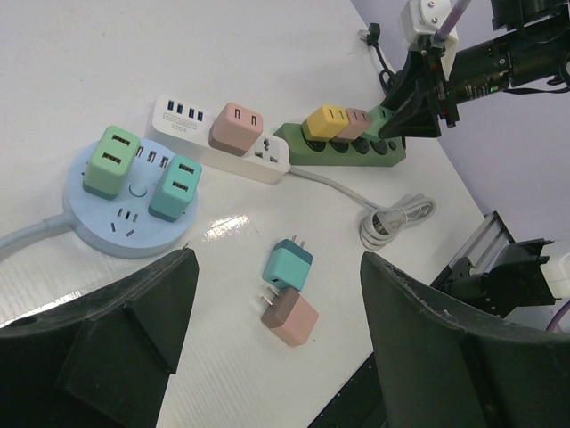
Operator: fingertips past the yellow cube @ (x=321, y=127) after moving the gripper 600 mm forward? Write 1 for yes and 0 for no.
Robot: 1
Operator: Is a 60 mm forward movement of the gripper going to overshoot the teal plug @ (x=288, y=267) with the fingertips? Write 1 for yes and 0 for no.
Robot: 0
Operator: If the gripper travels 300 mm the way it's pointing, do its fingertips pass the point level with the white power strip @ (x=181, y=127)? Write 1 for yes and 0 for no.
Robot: 1
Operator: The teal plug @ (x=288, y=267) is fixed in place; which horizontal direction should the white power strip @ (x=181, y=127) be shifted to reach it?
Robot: right
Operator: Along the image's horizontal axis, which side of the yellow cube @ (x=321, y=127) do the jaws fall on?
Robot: left
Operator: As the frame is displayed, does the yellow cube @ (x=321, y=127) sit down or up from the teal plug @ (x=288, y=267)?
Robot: up
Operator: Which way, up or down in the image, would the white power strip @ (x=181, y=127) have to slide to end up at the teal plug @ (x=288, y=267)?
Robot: down
